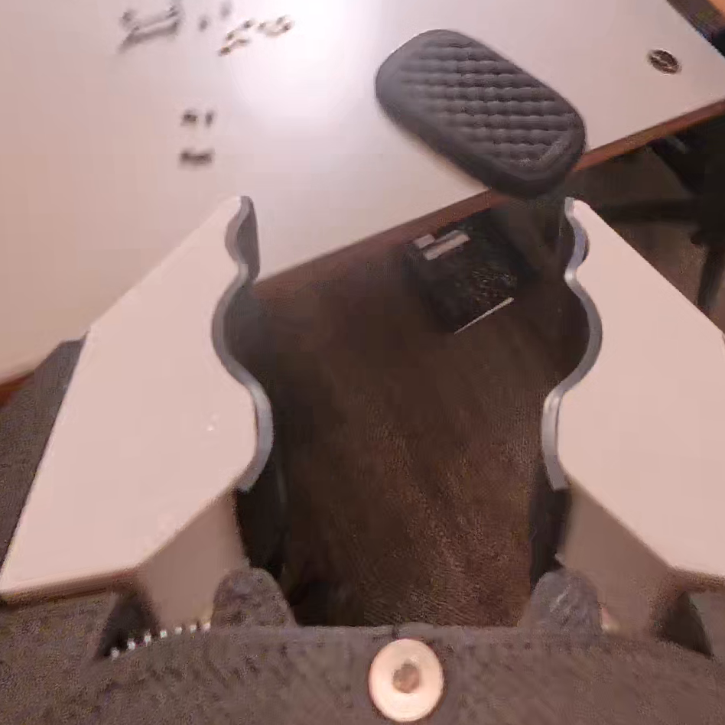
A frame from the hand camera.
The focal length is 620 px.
**Guess how far point 462,229 is from the lens. Tell me briefly.**
Its depth is about 127.0 cm.

**I want to know how far point 297,414 is from the camera. Tell me briefly.**
Maybe 114.4 cm.

**Estimate depth: point 125,564. Tell me briefly.**
6.9 cm, roughly.

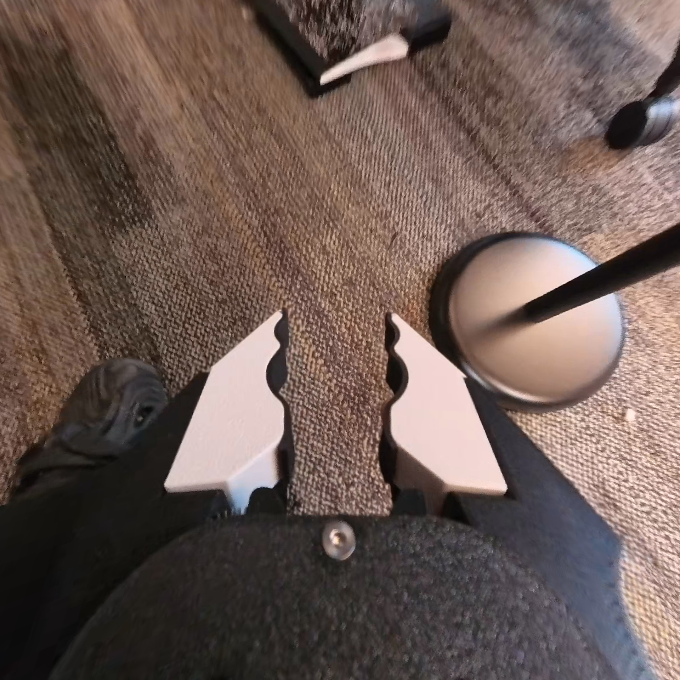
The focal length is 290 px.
**Guess how far point 260,454 is from the lens. Tell me briefly.**
Its depth is about 6.8 cm.

**I want to know how far point 377,313 is from the camera. Tell me briefly.**
Maybe 39.1 cm.

**Estimate depth: point 579,264. Tell me briefly.**
37.4 cm, roughly.

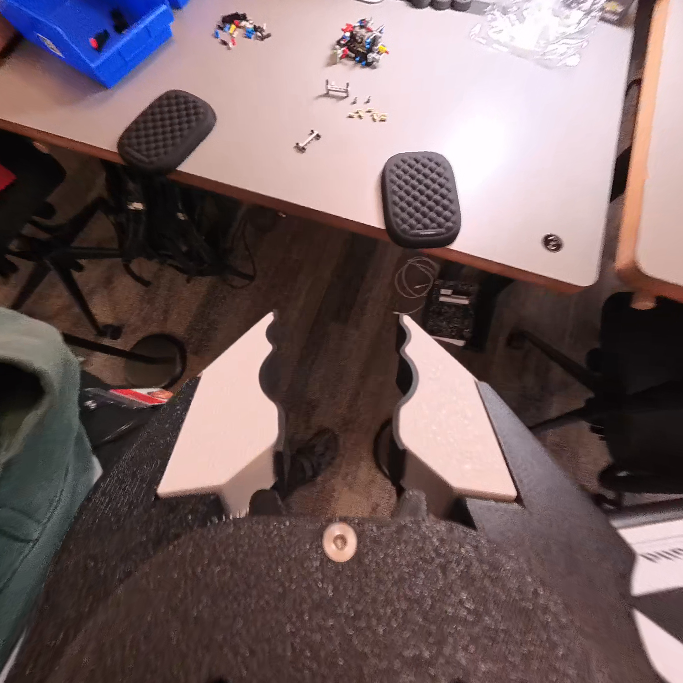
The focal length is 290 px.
**Guess how far point 144,678 is from the lens. Tell me briefly.**
Its depth is about 3.7 cm.

**I want to know how far point 164,130 is from the camera. Tell me briefly.**
Maybe 52.4 cm.

**Estimate depth: point 537,395. Tell me briefly.**
111.3 cm, roughly.

